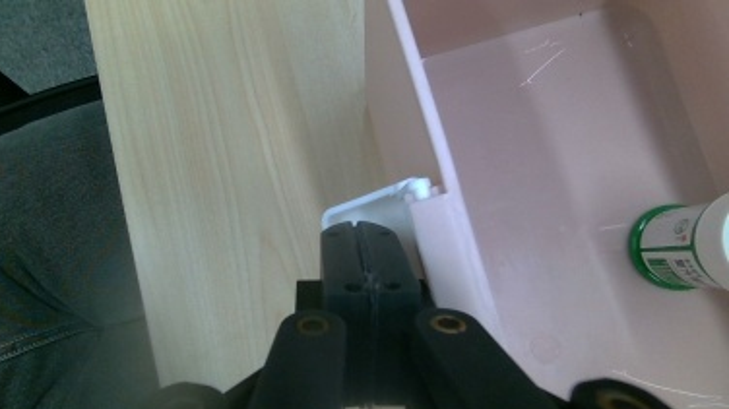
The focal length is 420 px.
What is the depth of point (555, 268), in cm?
19.8
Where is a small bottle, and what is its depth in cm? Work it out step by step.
Pixel: (679, 237)
Edge pixels: (679, 206), (679, 289)
Span in pixels = 289 - 206 = 83 px
Physical span ≈ 3.5 cm
Depth = focal length × physical span / span in pixels = 420 × 3.5 / 83 = 17.7 cm
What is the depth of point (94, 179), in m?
0.305
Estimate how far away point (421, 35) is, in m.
0.195
